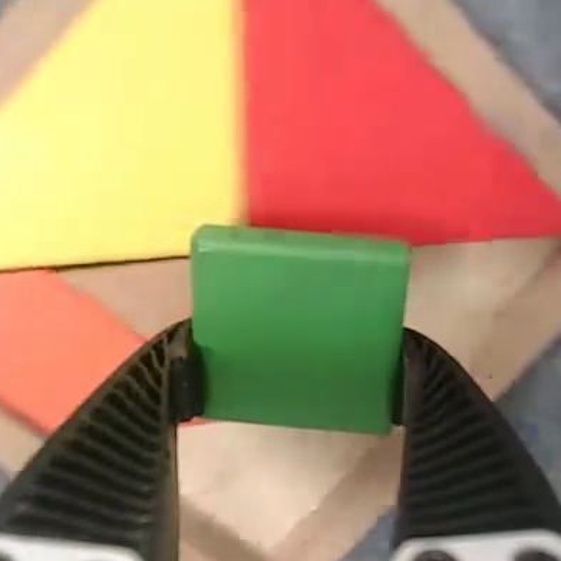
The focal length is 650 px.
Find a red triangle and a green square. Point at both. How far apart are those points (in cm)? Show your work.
Red triangle: pixel (363, 144), depth ≈ 12.2 cm
Green square: pixel (297, 309), depth ≈ 10.8 cm
Offset across the image ≈ 3.2 cm
Depth offset = 12.2 - 10.8 = 1.4 cm
Straight-line distance = √(offset across the image² + depth offset²) = √(3.2² + 1.4²) = 3.5 cm
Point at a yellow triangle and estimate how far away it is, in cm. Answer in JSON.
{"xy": [105, 158], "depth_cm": 11.8}
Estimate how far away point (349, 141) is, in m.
0.122
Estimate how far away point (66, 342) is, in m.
0.124
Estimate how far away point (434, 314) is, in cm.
14.2
